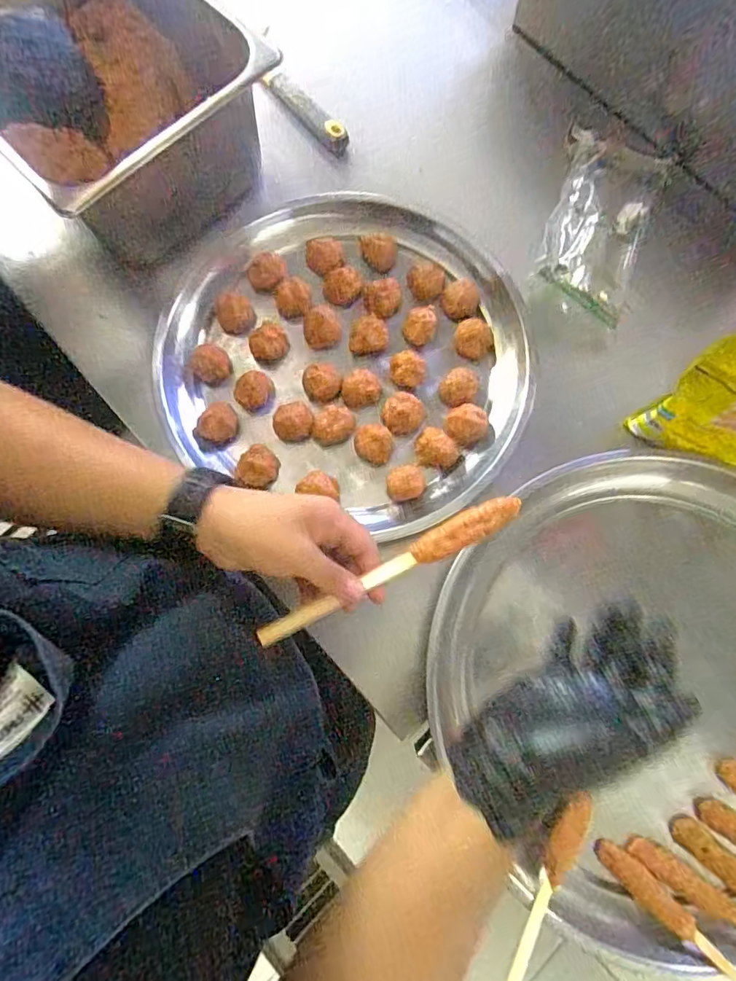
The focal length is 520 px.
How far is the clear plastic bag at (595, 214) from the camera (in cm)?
57.4
